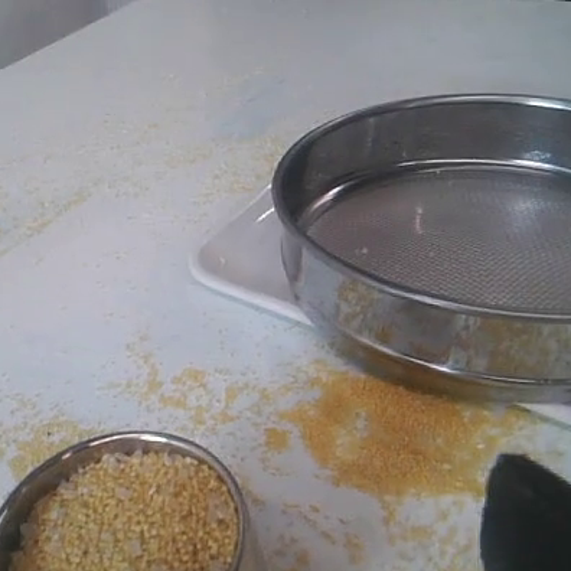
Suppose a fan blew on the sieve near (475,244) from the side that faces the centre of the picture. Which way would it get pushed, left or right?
right

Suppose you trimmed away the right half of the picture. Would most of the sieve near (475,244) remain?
no

